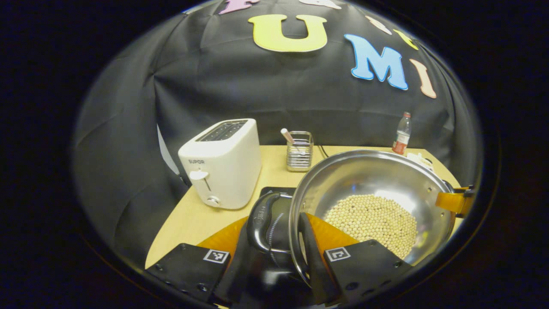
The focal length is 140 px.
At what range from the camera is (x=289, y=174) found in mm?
424

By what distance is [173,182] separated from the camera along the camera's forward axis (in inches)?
20.95

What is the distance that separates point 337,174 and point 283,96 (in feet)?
1.34

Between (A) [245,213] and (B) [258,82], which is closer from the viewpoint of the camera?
(A) [245,213]

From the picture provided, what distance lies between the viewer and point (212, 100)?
48.7 cm

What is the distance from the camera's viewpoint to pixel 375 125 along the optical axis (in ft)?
1.69

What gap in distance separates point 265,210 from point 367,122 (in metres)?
0.64

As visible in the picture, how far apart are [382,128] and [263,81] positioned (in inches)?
23.92

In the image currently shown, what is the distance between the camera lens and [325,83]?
1.453 ft

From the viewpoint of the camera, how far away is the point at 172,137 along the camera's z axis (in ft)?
1.81

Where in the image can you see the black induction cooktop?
(267,190)

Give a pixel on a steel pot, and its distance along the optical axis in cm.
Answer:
[369,180], 21.9 cm

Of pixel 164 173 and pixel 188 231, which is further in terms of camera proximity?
pixel 164 173

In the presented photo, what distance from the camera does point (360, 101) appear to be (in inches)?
18.29

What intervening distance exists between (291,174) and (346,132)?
357mm

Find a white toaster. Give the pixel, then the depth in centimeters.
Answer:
(223, 161), 22.1 centimeters

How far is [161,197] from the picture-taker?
0.42 meters

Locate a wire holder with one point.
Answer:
[299, 151]

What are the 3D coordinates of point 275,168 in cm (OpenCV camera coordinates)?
(0.2, 4.5, 45.4)

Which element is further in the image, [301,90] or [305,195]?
[301,90]

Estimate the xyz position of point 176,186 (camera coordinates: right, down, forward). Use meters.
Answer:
(-0.493, 0.167, 0.545)
